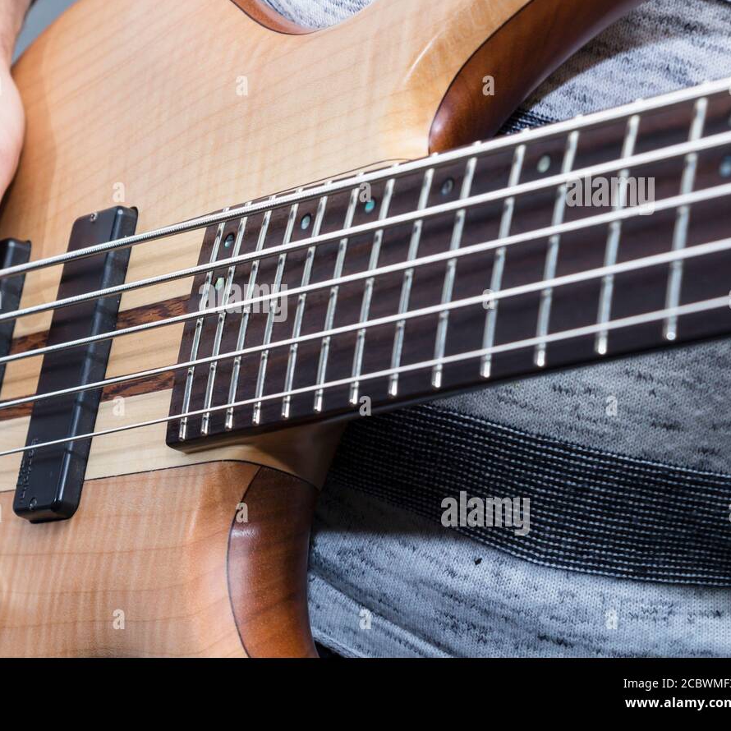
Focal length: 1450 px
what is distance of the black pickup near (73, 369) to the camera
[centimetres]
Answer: About 40.6 centimetres
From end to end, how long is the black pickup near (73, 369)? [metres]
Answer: About 0.089 metres
